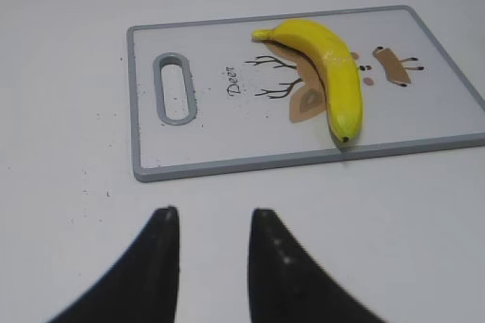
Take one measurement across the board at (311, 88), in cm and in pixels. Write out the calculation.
Physical size ≈ 36.4 cm
Edge pixels: (130, 104), (464, 76)
Size in the image = √((464 − 130)² + (104 − 76)²) = 335 px
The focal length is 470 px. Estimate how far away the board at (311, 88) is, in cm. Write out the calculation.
Depth = focal length × physical size / size in the image = 470 × 36.4 / 335 = 51.1 cm
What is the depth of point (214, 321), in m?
0.340
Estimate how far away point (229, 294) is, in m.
0.353
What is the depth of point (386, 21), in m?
0.584
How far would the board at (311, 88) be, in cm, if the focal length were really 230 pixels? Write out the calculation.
Depth = focal length × physical size / size in the image = 230 × 36.4 / 335 = 25.0 cm
